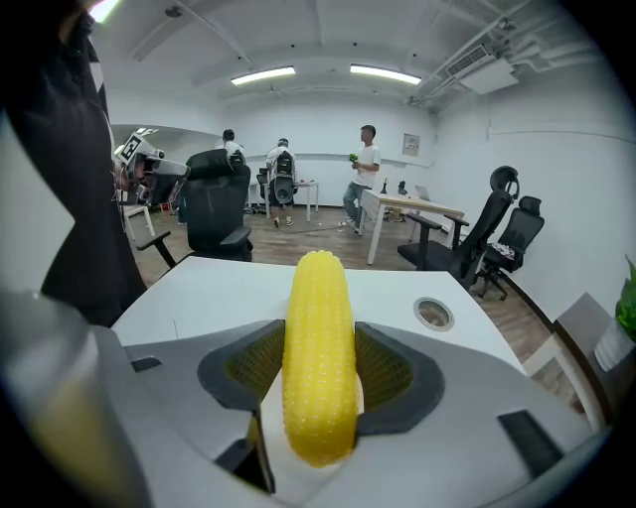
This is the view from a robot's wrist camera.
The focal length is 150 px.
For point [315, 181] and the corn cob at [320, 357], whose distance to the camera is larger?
Point [315, 181]

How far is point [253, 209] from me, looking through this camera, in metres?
3.63 metres

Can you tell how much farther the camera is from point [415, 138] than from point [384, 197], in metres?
1.57 metres

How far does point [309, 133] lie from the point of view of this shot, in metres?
3.28 metres

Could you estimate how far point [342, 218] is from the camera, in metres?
3.26 metres

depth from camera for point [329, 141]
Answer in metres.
3.32 metres

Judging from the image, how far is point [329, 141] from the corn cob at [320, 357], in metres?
4.30 metres

